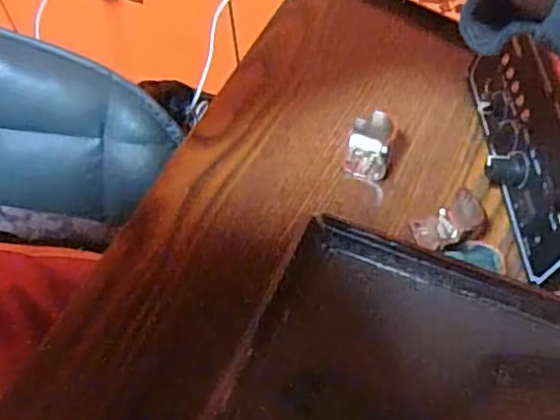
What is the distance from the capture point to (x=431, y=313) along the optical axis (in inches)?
8.40

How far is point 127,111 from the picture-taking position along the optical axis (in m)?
0.65

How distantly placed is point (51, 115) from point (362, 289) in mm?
513

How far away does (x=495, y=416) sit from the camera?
0.19m

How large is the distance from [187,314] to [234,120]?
123mm

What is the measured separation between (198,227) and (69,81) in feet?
1.20

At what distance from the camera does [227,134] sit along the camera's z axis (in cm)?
37.4

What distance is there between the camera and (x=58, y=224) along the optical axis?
2.181 feet

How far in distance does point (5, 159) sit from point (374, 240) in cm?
54.1

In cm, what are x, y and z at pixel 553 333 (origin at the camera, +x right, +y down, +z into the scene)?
(8.8, 4.0, 20.3)

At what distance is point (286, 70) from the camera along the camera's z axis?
0.40 meters

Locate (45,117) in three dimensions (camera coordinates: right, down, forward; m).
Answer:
(-0.231, -0.091, 0.649)

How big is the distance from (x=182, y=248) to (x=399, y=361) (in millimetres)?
161

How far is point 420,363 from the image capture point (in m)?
0.20

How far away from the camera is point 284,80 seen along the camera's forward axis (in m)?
0.39

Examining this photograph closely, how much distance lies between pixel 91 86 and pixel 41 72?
47 mm

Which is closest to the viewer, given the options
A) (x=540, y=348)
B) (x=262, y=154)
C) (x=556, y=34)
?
(x=556, y=34)

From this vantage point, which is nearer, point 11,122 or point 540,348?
point 540,348

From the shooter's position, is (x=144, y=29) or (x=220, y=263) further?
(x=144, y=29)

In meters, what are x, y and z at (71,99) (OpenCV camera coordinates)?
(-0.205, -0.109, 0.645)

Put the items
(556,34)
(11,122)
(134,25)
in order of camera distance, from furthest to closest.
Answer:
(134,25), (11,122), (556,34)

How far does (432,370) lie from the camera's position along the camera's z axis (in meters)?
0.20
